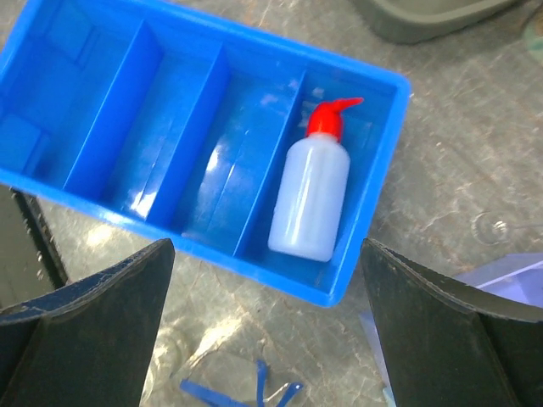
The estimated depth of the squeeze bottle near <316, 173> from the camera is 29.2 centimetres.
Ignoring sideways offset, the blue tray near <153, 114> is ahead of the fingertips along the tool axis by 22.8 centimetres.
Seen from the wrist camera, the blue tray near <153, 114> is offset from the fingertips by 12.3 centimetres left.
Horizontally, the squeeze bottle near <316, 173> is offset from the gripper to the right.
